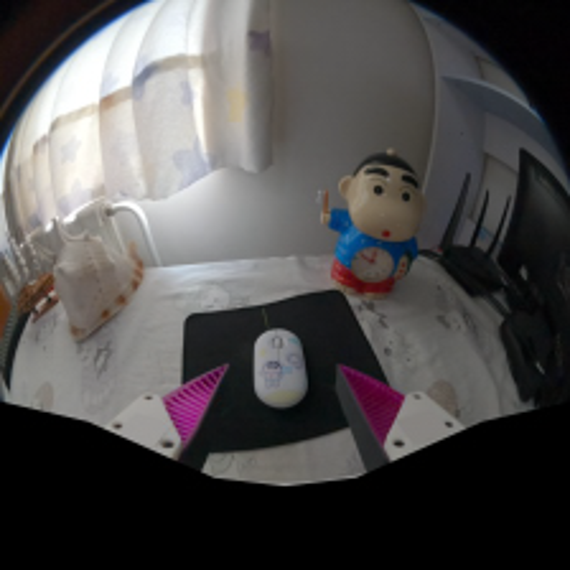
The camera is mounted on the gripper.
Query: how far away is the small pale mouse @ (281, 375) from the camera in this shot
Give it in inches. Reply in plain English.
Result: The distance between the lens and the small pale mouse @ (281, 375) is 9 in.
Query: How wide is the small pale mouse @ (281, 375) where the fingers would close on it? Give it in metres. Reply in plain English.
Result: The small pale mouse @ (281, 375) is approximately 0.05 m in width.
